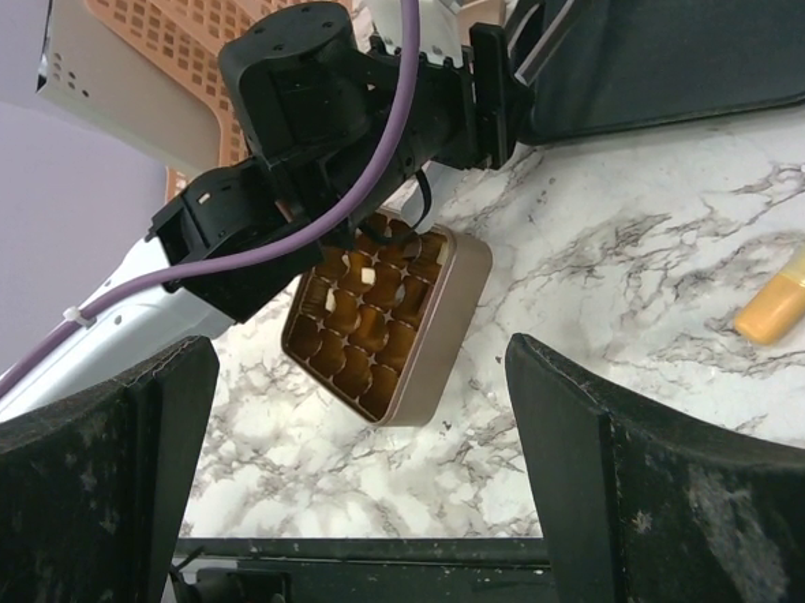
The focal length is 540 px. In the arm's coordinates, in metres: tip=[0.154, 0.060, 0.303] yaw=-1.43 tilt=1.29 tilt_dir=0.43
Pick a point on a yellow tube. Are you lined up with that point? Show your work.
Yellow tube: at (782, 302)
Spot straight below the gripper: (690, 402)
Gap right in the image ≈ 0.063 m
Gap up in the image ≈ 0.052 m
Image right, in the arm's axes = (cos(yaw), sin(yaw)) = (cos(-1.43), sin(-1.43)) = (0.140, -0.990)
Image up, in the arm's axes = (-sin(yaw), cos(yaw)) = (0.990, 0.140)
Move = gap right × image right + gap up × image up = 0.063 × (0.140, -0.990) + 0.052 × (0.990, 0.140) = (0.060, -0.055) m
Target = tip + move = (0.154, 0.060) + (0.060, -0.055) = (0.214, 0.005) m
Length of the move = √(0.060² + (-0.055)²) = 0.081 m
Lined up (within 0.02 m)? 0.081 ≥ 0.02, so no
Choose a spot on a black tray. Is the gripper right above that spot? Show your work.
Black tray: at (697, 33)
Spot straight below the gripper: (690, 402)
Gap right in the image ≈ 0.052 m
Gap up in the image ≈ 0.258 m
Image right, in the arm's axes = (cos(yaw), sin(yaw)) = (cos(-1.43), sin(-1.43)) = (0.140, -0.990)
Image up, in the arm's axes = (-sin(yaw), cos(yaw)) = (0.990, 0.140)
Move = gap right × image right + gap up × image up = 0.052 × (0.140, -0.990) + 0.258 × (0.990, 0.140) = (0.263, -0.015) m
Target = tip + move = (0.154, 0.060) + (0.263, -0.015) = (0.417, 0.045) m
Length of the move = √(0.263² + (-0.015)²) = 0.263 m
Lined up (within 0.02 m)? 0.263 ≥ 0.02, so no
